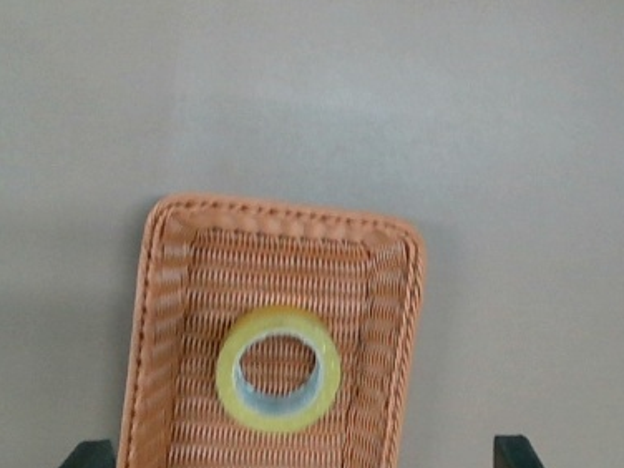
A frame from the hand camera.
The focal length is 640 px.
Query: Compute the depth of point (226, 98) in camera coordinates. Answer in centimetres.
Result: Close to 58.7 cm.
Query: Point to the basket. It may not be in the frame, in which case answer 'skip'.
Result: (156, 445)
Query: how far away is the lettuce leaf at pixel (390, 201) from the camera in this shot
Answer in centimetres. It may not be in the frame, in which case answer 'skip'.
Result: skip
